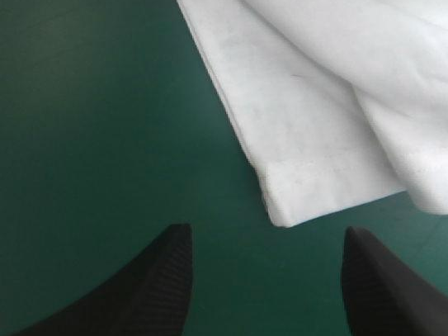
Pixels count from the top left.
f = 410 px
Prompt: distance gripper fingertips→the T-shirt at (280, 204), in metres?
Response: 0.054 meters

